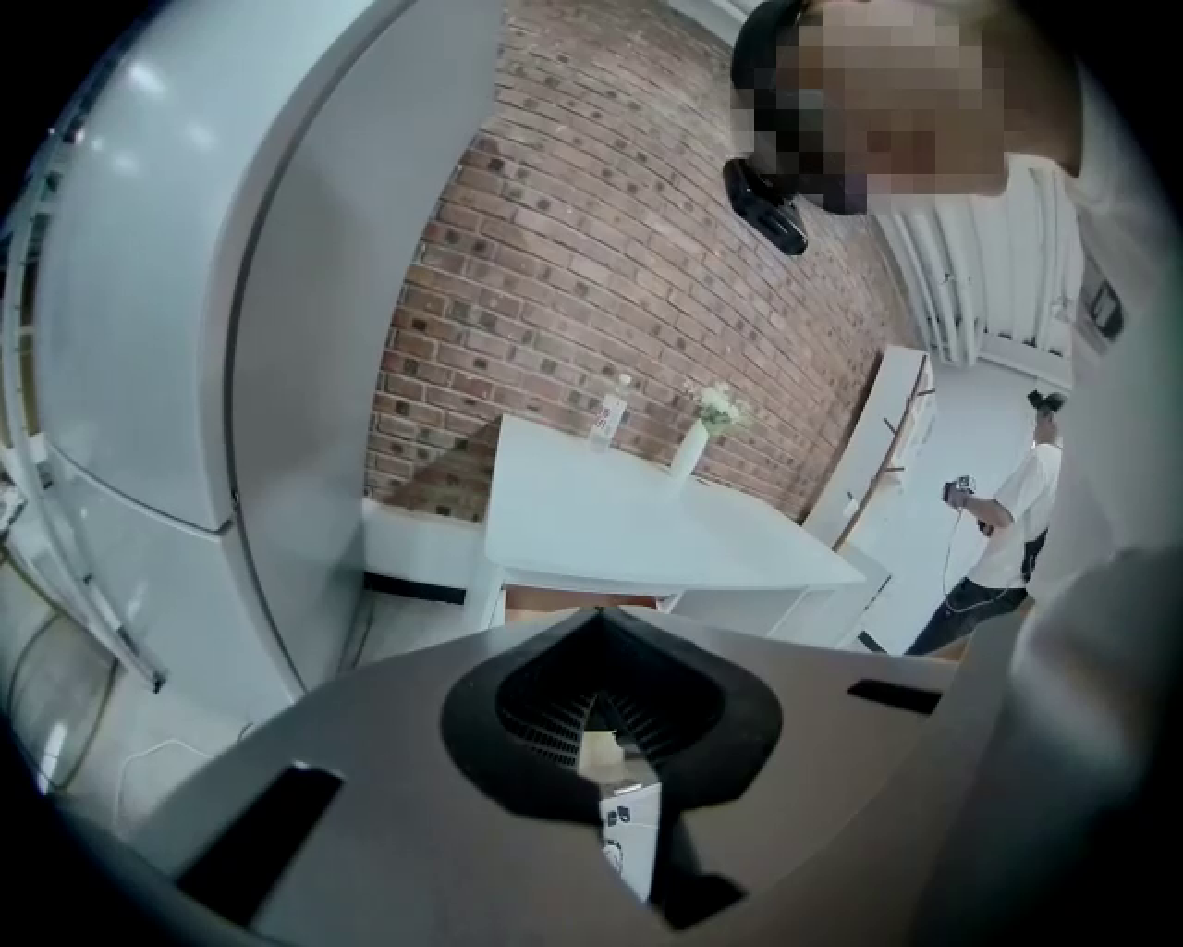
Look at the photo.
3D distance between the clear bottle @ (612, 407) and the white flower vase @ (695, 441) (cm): 28.9
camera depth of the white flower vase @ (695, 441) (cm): 82.2
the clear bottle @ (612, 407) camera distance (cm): 72.4
